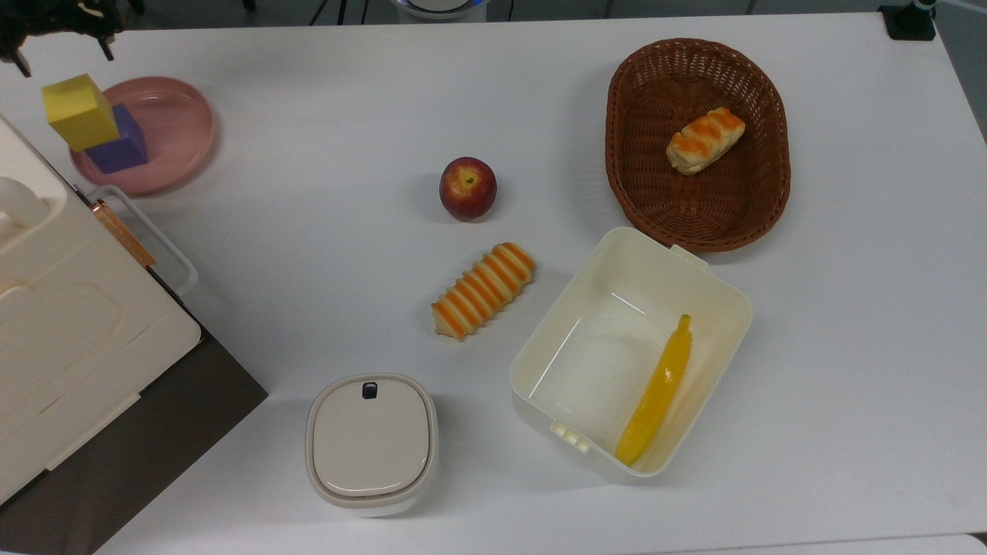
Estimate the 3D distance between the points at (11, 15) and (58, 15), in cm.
4.9
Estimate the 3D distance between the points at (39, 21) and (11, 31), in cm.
3.9
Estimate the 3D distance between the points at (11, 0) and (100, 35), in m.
0.112
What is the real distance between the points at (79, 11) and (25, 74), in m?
0.105
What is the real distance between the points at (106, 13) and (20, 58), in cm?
12.1
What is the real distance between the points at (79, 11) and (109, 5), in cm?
4.0
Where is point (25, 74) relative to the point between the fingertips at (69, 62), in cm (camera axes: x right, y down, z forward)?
-3.8, 2.1, -2.2
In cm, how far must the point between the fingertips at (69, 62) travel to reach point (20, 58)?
4.9
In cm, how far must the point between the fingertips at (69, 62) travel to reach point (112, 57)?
5.0
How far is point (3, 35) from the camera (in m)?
0.769
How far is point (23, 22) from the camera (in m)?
0.734
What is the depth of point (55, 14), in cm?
74.3
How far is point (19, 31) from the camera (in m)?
0.744
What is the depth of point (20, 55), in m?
0.795
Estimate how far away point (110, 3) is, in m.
0.779
